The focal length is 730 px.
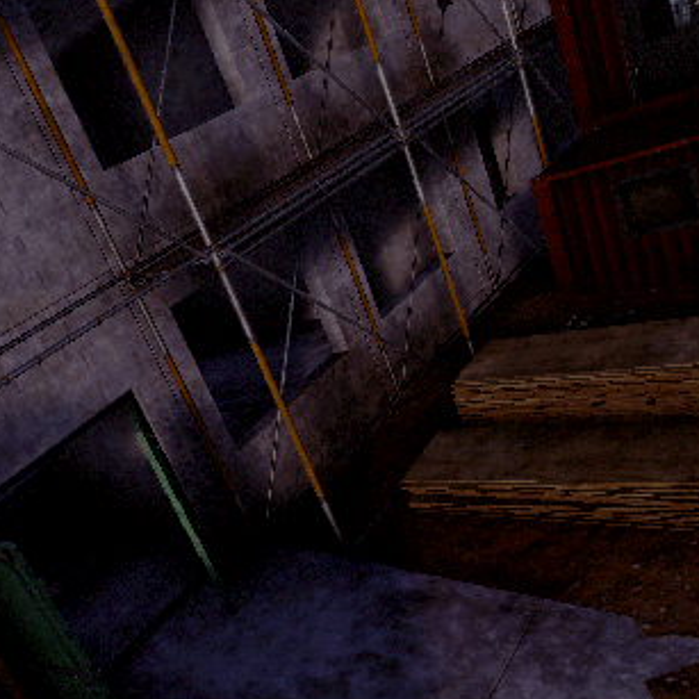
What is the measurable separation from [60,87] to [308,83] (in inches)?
178

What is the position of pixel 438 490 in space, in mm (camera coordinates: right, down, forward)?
(1016, 1771, 9202)

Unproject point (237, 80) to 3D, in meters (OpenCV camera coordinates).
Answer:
(-1.66, -3.72, 10.62)

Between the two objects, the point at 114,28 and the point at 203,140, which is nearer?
the point at 114,28

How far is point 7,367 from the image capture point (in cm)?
725

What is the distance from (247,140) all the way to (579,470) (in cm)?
616

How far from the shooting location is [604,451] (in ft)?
27.9

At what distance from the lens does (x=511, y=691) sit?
21.6 feet

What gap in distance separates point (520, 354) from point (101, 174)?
5.89 m

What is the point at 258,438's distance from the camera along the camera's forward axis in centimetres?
1016

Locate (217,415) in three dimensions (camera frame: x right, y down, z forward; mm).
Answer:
(-1808, 898, 9584)

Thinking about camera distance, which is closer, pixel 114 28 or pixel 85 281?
pixel 114 28

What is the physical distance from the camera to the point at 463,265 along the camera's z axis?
15048 millimetres

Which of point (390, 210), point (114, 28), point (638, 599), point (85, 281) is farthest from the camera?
point (390, 210)

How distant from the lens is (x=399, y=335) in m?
13.1

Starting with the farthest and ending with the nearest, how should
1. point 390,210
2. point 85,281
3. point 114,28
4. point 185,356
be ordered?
point 390,210
point 185,356
point 85,281
point 114,28

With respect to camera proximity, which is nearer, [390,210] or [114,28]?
[114,28]

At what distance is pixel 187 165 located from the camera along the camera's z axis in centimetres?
962

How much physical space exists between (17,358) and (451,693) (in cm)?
549

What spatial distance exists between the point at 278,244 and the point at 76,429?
407 inches

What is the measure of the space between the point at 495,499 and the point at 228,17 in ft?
24.1

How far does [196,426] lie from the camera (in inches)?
365

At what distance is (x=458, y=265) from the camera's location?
14.9 m
